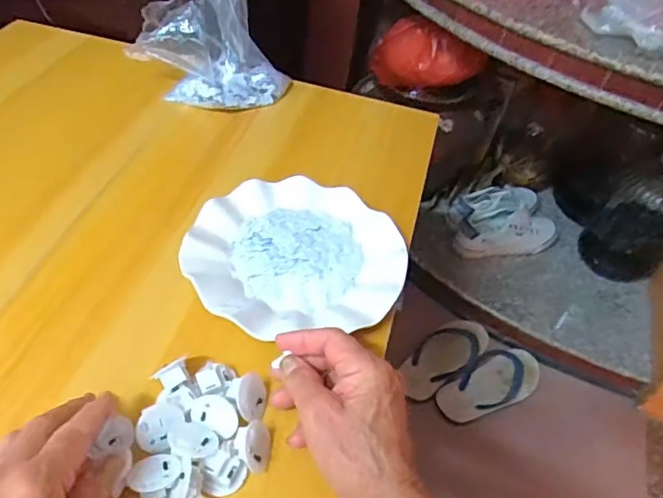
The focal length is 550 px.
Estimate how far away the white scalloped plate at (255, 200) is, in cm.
48.9
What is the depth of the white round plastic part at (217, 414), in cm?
37.5
